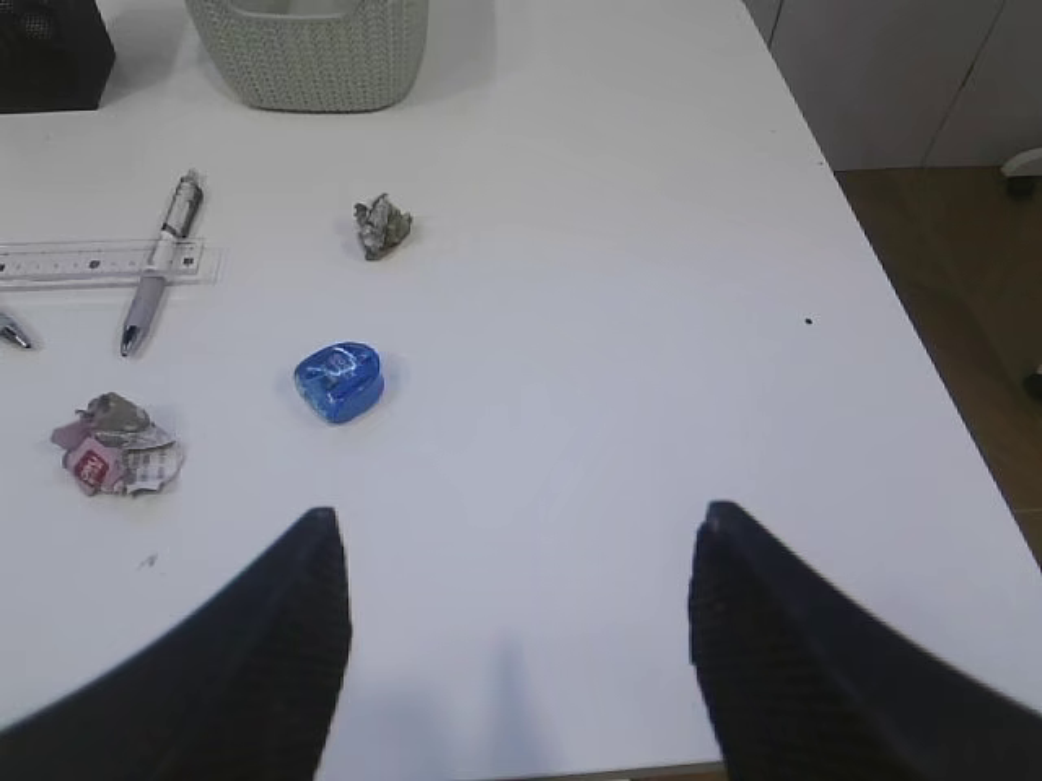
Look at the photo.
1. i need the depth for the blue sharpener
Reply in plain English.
Relative to the camera, the blue sharpener sits at a depth of 38.7 cm.
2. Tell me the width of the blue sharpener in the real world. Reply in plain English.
A grasp on the blue sharpener requires a jaw opening of about 3.9 cm.
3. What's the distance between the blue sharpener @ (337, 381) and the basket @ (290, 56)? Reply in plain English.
Going straight from the blue sharpener @ (337, 381) to the basket @ (290, 56) covers 24.6 cm.
